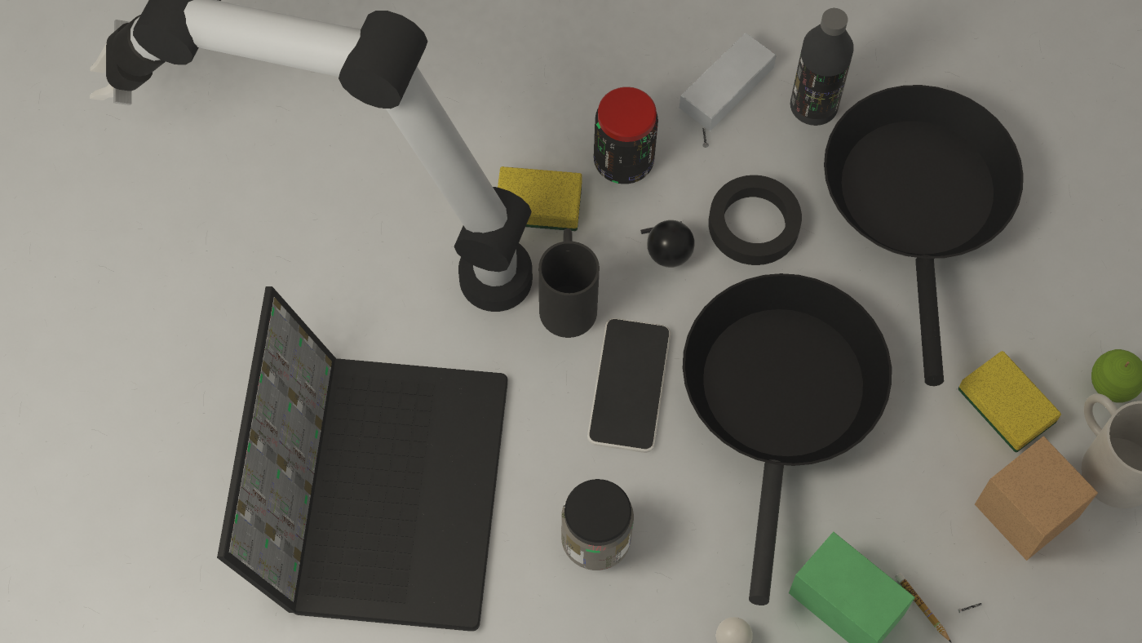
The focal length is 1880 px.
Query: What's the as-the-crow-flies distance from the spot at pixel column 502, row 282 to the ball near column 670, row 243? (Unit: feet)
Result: 0.7 ft.
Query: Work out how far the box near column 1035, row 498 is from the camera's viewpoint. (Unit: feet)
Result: 6.7 ft.
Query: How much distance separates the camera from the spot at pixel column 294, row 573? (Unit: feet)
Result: 6.7 ft.
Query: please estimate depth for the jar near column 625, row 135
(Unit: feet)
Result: 7.2 ft.
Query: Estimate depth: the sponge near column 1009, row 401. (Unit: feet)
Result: 7.1 ft.
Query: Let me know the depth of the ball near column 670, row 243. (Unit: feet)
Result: 7.2 ft.
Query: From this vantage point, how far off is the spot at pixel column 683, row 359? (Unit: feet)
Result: 7.1 ft.
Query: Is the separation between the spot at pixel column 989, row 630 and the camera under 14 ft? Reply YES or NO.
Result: YES.
